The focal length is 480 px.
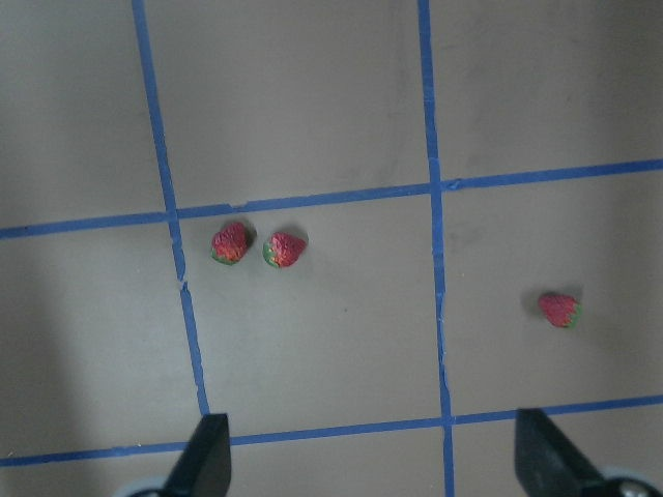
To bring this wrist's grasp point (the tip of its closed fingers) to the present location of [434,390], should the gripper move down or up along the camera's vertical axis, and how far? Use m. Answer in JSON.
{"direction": "down", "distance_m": 0.084}

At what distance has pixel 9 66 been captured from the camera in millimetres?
416

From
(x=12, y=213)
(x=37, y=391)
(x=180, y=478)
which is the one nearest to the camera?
(x=180, y=478)

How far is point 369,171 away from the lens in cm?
43.8

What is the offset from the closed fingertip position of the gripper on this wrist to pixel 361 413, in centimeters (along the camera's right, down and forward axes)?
(1.6, 10.8, 32.7)

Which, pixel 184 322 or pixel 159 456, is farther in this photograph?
pixel 159 456

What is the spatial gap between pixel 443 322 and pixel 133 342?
304mm

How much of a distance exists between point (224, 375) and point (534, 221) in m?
0.334

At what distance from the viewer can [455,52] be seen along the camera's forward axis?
16.42 inches

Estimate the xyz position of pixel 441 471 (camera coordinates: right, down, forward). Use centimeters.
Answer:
(11.4, 23.2, 50.3)

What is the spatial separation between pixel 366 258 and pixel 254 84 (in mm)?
186

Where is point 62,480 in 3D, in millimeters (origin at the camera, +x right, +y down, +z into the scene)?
(-283, 242, 501)

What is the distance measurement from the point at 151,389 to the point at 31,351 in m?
0.122

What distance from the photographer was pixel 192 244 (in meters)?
0.450

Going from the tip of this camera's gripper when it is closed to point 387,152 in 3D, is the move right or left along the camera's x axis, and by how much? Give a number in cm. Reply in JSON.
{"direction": "right", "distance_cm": 3.7}

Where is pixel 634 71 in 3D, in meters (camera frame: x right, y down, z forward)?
(0.266, -0.157, 0.422)

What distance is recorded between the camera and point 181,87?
42.1 centimetres

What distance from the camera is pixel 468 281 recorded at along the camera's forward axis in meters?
0.461

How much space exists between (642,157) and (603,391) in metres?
0.233

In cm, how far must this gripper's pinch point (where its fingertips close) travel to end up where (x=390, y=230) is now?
30.2

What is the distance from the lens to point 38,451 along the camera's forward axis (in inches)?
19.45

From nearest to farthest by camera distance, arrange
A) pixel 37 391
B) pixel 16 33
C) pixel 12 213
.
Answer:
pixel 16 33, pixel 12 213, pixel 37 391

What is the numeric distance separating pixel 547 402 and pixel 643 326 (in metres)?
0.120

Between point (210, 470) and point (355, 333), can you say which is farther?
point (355, 333)

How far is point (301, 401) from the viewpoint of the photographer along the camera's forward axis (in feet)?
1.589

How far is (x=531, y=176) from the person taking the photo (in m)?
0.441
